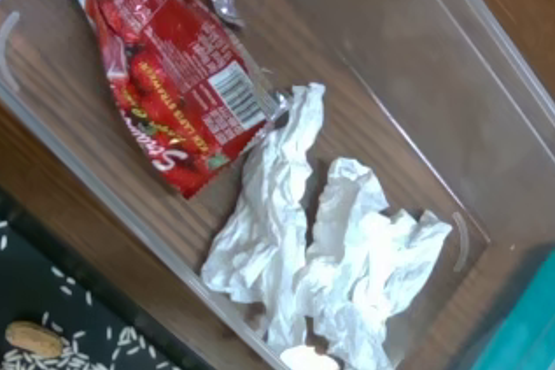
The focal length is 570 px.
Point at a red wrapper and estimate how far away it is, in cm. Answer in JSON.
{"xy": [182, 86], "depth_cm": 28.1}
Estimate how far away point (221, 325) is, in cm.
31.2
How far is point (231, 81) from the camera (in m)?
0.281
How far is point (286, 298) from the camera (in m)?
0.302
